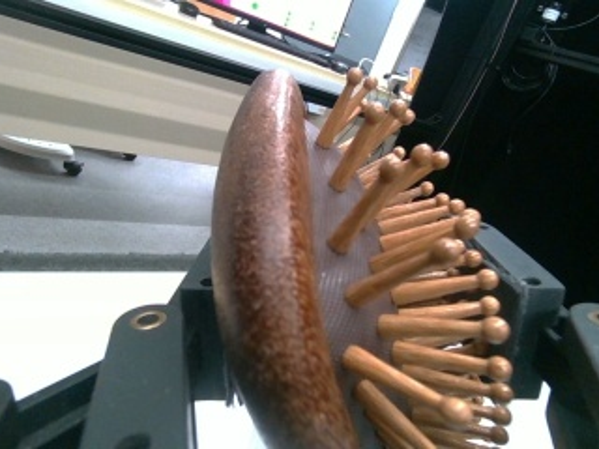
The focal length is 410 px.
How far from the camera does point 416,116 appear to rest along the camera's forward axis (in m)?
1.307

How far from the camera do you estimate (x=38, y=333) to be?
0.857 ft

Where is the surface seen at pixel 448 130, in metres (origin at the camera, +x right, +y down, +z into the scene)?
(0.476, -0.302, 1.287)

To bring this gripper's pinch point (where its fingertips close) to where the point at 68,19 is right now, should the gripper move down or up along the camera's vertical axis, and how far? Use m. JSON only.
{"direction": "up", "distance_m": 0.386}

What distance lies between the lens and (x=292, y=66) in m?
1.291

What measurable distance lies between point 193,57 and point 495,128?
3.245 feet

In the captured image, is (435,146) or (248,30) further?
(248,30)

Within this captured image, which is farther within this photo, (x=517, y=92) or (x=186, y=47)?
(x=517, y=92)

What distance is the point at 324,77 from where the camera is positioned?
1.341 m

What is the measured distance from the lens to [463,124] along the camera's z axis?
1.288 m

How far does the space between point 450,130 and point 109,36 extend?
0.981 metres

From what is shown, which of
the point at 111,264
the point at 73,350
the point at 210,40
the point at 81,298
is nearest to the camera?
the point at 73,350

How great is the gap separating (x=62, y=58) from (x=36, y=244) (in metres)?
0.552

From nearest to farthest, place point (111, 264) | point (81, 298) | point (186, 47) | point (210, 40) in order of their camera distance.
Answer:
point (81, 298) < point (186, 47) < point (210, 40) < point (111, 264)

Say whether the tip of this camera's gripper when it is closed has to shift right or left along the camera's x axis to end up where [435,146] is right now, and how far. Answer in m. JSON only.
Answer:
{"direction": "right", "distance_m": 0.429}

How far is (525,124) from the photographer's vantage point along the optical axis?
4.237 ft

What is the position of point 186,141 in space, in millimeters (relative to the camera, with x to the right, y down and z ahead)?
(-365, -270, 1321)

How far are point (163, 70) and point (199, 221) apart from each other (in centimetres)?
67.2

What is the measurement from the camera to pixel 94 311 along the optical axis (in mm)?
296

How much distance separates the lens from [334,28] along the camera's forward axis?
162.8 cm

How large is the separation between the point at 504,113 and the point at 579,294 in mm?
607

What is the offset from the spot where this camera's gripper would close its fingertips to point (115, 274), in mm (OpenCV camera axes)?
(-167, 34, 231)

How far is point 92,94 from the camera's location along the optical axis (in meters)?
1.124

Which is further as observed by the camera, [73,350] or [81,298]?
[81,298]

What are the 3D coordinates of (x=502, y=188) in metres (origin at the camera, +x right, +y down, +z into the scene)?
(0.684, -0.123, 1.350)

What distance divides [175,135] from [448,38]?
885mm

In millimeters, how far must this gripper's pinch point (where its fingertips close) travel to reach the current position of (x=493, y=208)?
1423
